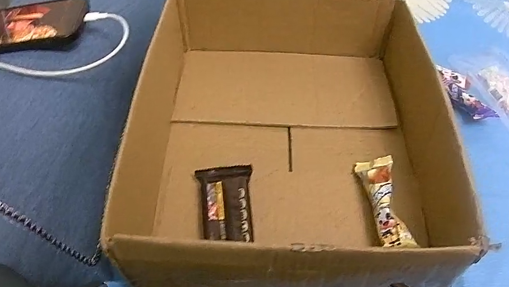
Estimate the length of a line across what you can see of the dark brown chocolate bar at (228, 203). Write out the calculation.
Physical size ≈ 4.5 cm
Opposite edges: (200, 204), (250, 203)
Size in pixels = √((250 - 200)² + (204 - 203)²) = 50 px
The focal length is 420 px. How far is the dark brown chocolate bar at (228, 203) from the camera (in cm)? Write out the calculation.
Distance from the camera = focal length · physical size / size in pixels = 420 · 4.5 / 50 = 37.8 cm
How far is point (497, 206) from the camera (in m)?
0.41
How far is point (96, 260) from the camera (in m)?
0.35
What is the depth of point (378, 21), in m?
0.46
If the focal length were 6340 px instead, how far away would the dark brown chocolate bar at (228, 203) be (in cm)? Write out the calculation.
Distance from the camera = focal length · physical size / size in pixels = 6340 · 4.5 / 50 = 570.6 cm
